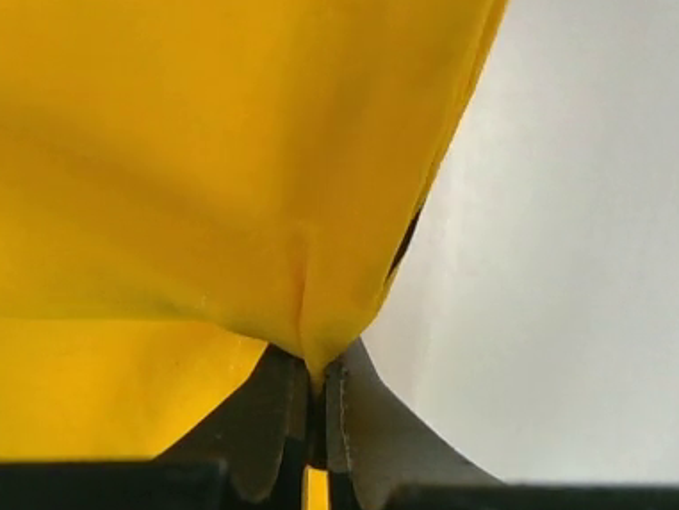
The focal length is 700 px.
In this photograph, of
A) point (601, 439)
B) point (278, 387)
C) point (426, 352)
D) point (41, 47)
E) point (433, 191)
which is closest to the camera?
point (278, 387)

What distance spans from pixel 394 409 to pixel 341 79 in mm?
121

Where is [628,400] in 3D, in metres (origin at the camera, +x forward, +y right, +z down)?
(0.314, 0.128, 0.065)

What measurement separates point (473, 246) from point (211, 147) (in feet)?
0.377

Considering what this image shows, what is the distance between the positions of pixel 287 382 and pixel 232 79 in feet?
0.376

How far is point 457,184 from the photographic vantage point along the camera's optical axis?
255mm

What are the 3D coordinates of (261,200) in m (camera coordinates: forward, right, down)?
(0.198, -0.022, -0.015)

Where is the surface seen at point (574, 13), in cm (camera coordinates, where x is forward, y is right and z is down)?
(23.9, 8.0, -8.3)

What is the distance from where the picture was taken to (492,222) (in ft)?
0.868

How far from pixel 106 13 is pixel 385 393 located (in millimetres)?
139

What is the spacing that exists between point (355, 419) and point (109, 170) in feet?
0.433

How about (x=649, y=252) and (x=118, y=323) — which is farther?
(x=649, y=252)

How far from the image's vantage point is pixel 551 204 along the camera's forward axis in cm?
26.6

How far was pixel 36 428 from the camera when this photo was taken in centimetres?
21.0

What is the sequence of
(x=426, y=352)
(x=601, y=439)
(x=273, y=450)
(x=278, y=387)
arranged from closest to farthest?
(x=273, y=450), (x=278, y=387), (x=426, y=352), (x=601, y=439)

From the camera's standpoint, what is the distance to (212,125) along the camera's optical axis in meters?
0.197

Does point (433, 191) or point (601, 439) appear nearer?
point (433, 191)

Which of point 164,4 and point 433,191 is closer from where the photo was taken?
point 164,4

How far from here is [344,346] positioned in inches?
4.94

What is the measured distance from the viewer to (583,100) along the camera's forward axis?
0.829ft

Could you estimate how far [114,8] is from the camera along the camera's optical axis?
0.608 ft

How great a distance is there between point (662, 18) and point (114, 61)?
0.187 meters

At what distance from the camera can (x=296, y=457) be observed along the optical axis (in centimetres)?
8.2
